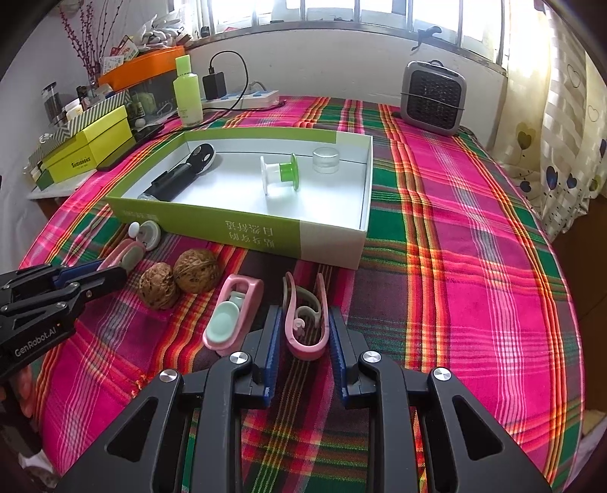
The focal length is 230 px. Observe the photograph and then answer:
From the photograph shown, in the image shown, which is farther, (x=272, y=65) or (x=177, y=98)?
(x=272, y=65)

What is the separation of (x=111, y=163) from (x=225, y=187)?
0.294 metres

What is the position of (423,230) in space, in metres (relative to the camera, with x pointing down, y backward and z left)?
(-0.020, -0.172, -0.100)

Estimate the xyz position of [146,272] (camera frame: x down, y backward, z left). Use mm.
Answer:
(11, -124, 98)

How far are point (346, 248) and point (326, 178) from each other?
10.6 centimetres

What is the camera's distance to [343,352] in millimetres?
81

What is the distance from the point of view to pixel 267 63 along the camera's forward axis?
48.6cm

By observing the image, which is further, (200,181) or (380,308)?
(200,181)

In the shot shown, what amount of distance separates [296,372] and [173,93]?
779 mm

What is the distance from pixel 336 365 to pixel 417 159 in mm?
274

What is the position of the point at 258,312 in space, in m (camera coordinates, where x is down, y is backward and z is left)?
(0.034, -0.134, 0.025)

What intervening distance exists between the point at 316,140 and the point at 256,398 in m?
0.239

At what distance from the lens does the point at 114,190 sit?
0.576 ft

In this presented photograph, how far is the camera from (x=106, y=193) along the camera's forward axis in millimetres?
245

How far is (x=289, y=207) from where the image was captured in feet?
0.630

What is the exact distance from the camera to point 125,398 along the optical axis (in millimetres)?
91

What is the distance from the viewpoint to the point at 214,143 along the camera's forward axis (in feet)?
0.858

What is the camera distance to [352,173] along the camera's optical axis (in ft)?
0.731

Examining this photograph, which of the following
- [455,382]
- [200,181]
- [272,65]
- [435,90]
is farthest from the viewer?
[272,65]

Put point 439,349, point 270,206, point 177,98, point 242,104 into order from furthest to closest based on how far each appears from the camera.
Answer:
point 242,104, point 177,98, point 270,206, point 439,349

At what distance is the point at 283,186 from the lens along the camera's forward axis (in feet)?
0.692

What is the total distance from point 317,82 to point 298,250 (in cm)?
58.6

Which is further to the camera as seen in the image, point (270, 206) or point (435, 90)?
point (435, 90)
